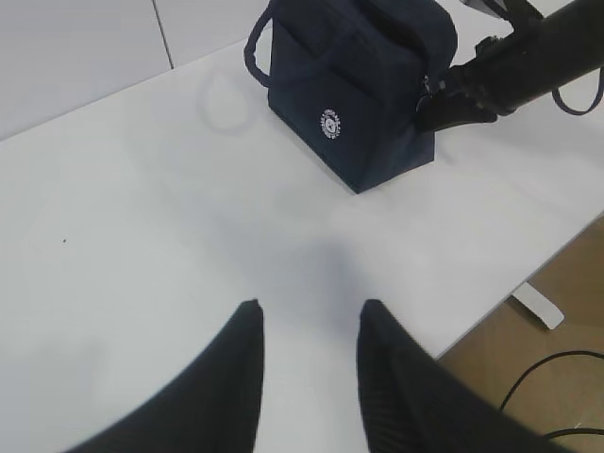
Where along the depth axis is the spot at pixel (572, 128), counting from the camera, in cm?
61.2

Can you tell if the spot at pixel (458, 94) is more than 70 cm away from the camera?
No.

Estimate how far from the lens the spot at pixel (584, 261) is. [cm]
132.3

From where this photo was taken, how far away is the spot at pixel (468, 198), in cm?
54.7

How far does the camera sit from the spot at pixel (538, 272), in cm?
49.8

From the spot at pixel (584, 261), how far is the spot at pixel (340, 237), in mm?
1108

